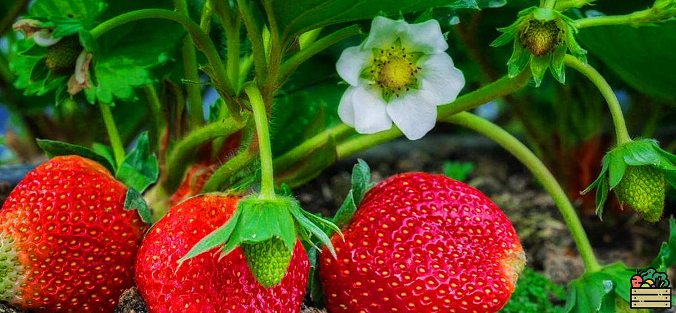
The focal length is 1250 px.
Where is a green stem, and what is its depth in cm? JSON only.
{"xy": [441, 113], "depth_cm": 30.0}
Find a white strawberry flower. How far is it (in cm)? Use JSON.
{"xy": [398, 78], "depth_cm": 27.4}
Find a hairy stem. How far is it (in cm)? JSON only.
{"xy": [539, 175], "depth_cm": 31.3}
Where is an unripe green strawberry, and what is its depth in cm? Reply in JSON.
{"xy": [643, 191], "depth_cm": 27.2}
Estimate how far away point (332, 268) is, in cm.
28.8
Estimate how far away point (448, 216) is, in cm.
29.1
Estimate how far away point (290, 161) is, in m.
0.323
